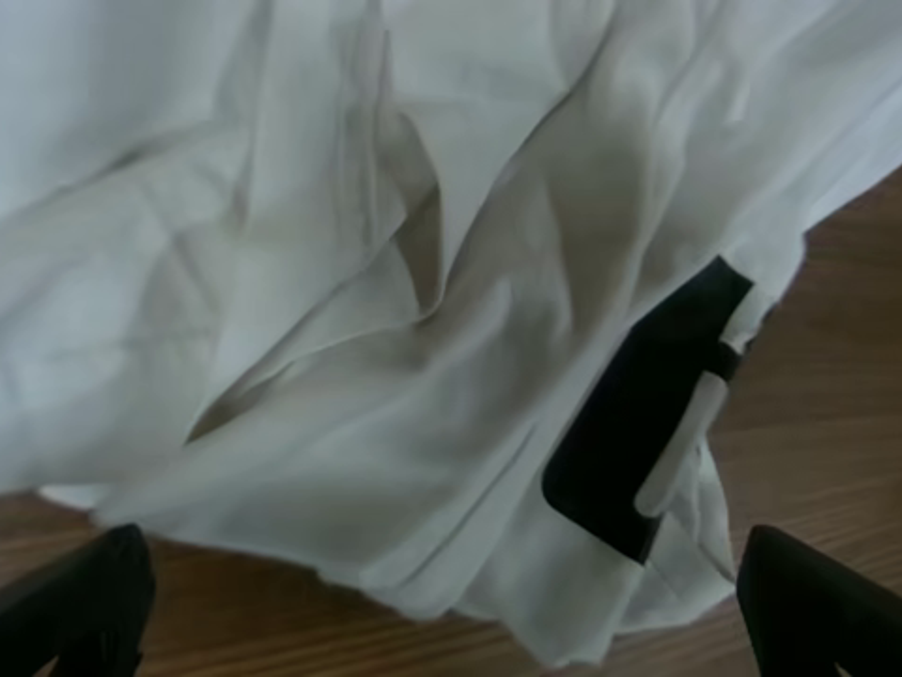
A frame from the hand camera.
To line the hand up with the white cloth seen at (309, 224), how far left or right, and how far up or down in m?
Move 0.029 m left and 0.037 m up to align with the white cloth seen at (309, 224).
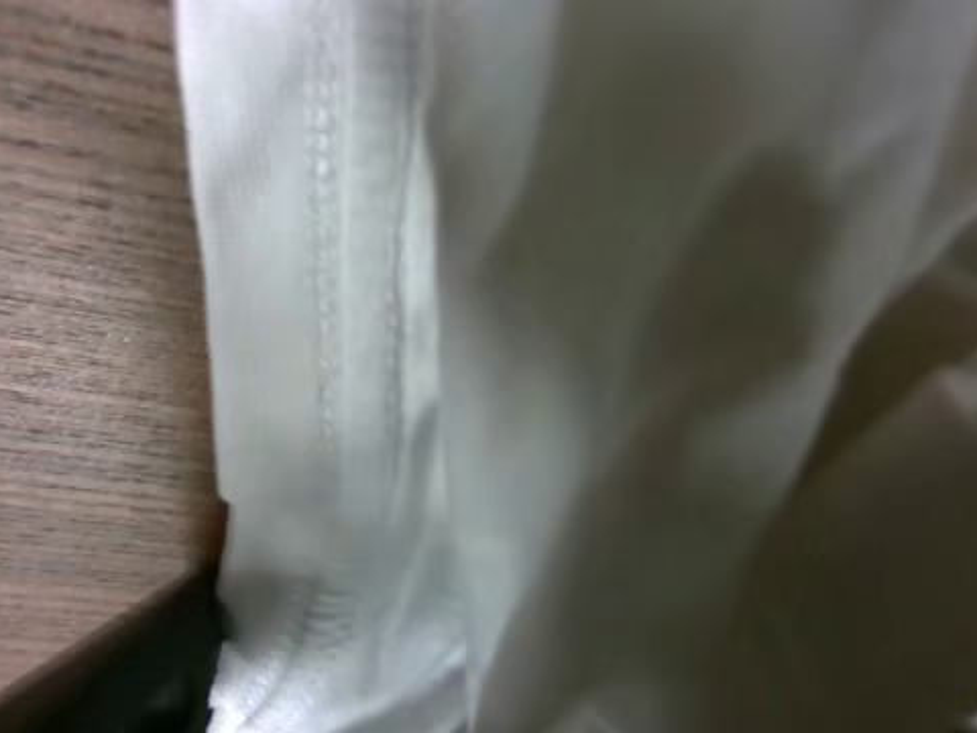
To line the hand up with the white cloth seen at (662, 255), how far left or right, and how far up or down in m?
Move 0.023 m right and 0.050 m up to align with the white cloth seen at (662, 255).
